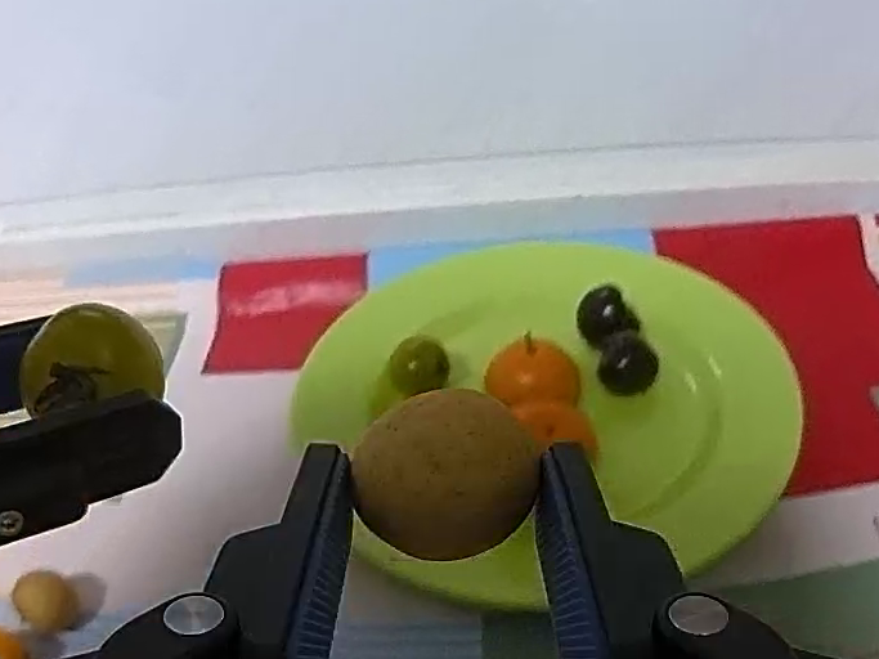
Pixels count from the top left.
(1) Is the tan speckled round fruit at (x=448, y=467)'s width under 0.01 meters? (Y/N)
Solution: N.
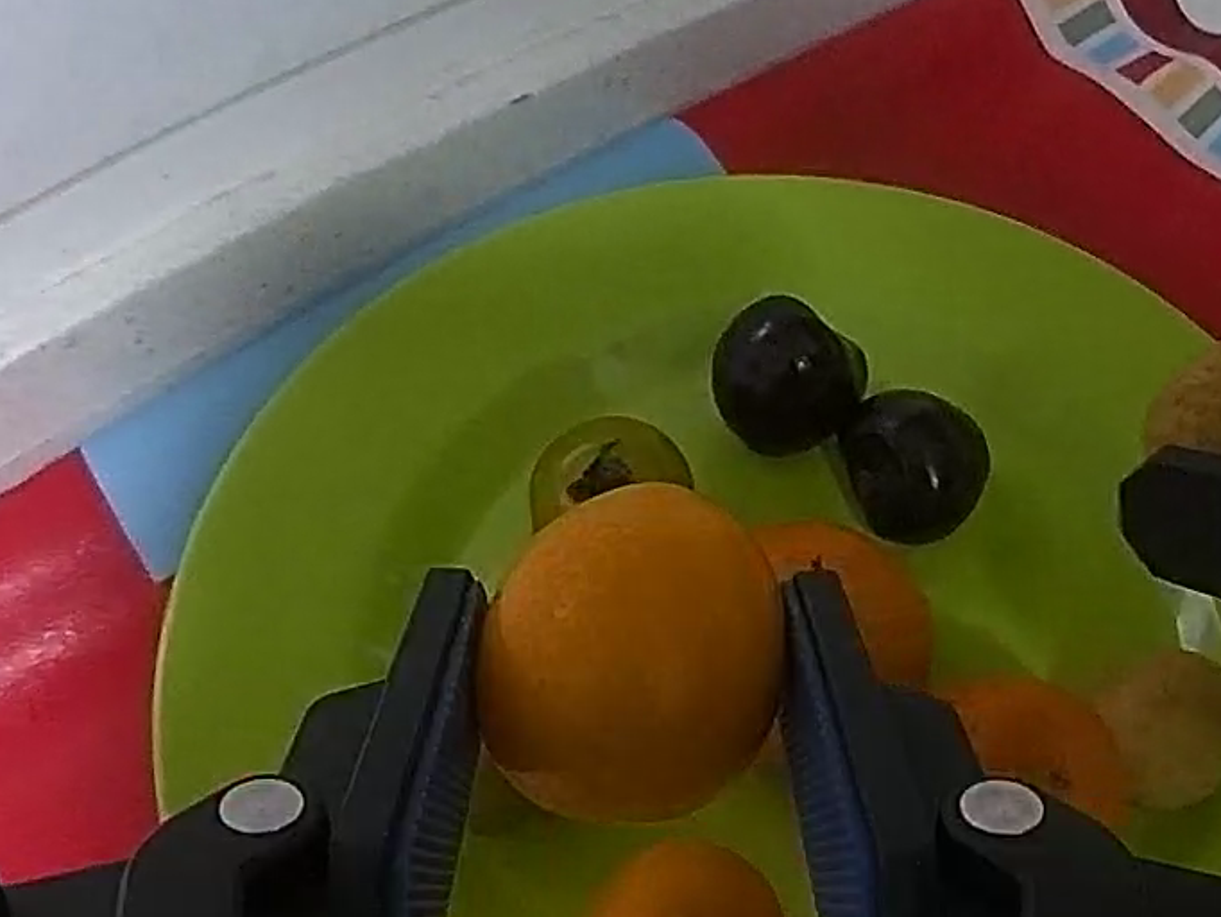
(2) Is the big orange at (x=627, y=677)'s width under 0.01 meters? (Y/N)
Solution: N.
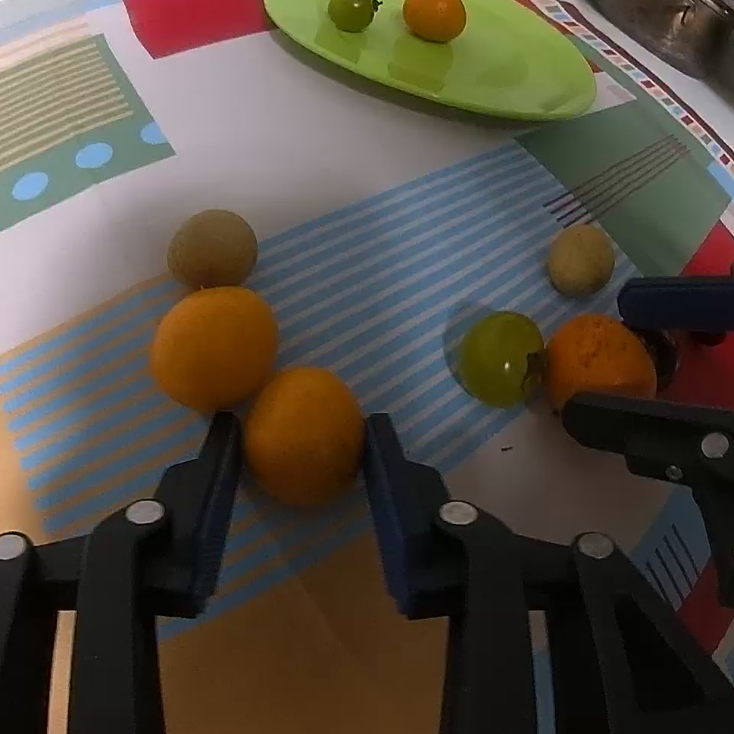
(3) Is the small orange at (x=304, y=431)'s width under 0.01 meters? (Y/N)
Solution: N.
